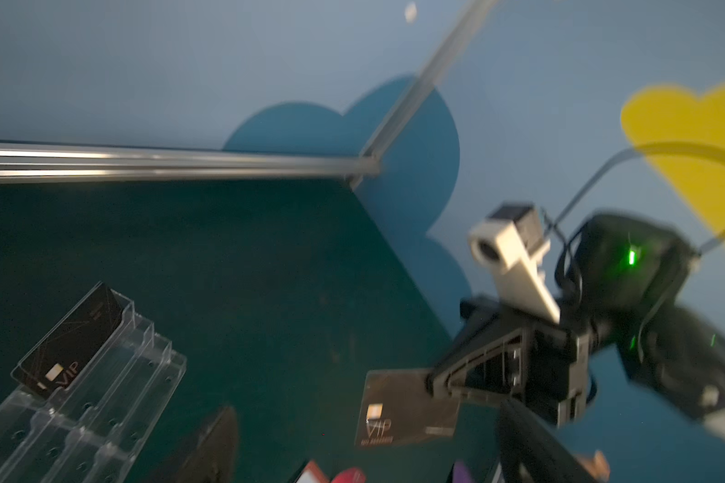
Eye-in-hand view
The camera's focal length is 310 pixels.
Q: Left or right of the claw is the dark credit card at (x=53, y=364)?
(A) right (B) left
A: B
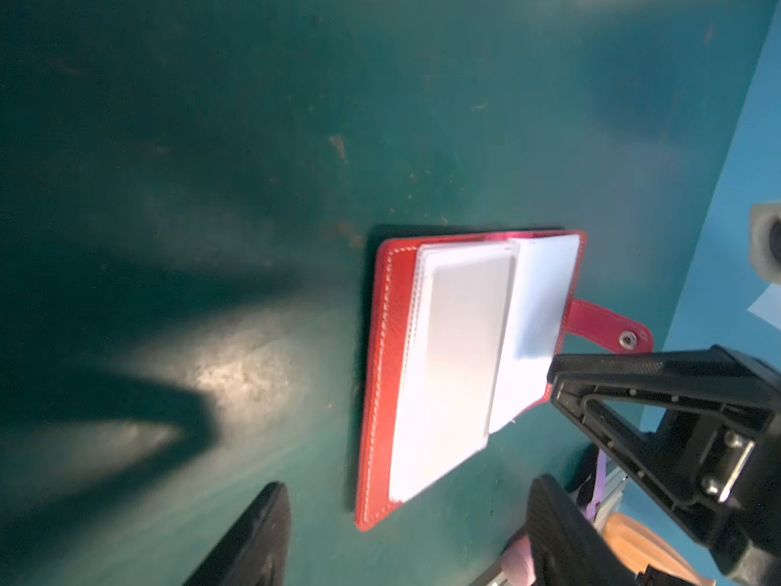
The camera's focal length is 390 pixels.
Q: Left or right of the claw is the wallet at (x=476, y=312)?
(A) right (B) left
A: A
